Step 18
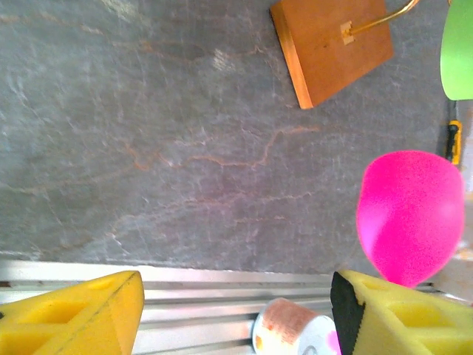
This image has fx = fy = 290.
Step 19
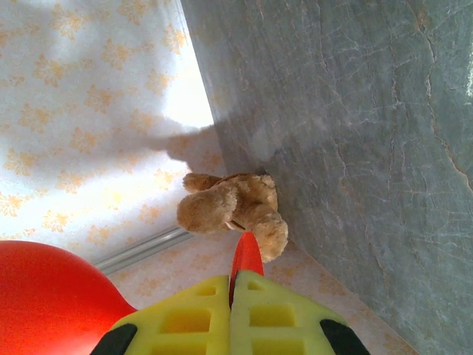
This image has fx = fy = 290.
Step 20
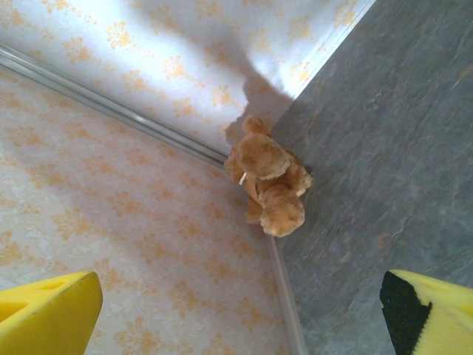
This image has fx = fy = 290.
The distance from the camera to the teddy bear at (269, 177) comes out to 46.1 centimetres.
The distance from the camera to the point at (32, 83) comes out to 58.4 centimetres.
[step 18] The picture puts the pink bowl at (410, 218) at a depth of 21.9 centimetres.
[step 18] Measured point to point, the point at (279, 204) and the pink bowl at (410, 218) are 15.4 centimetres apart.
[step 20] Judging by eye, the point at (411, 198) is 36.2 centimetres from the camera.
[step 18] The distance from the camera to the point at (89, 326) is 6.5 centimetres.
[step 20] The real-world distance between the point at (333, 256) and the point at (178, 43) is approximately 51.0 centimetres.
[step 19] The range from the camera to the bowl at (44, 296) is 11.6 centimetres.
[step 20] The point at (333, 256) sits 42.9 centimetres from the camera.
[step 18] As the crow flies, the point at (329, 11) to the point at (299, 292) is 35.8 centimetres.
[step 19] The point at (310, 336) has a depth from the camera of 5.7 centimetres.
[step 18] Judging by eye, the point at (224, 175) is 30.2 centimetres from the camera.
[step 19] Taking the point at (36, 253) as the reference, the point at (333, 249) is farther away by 27.0 centimetres.
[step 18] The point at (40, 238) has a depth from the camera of 21.1 centimetres.
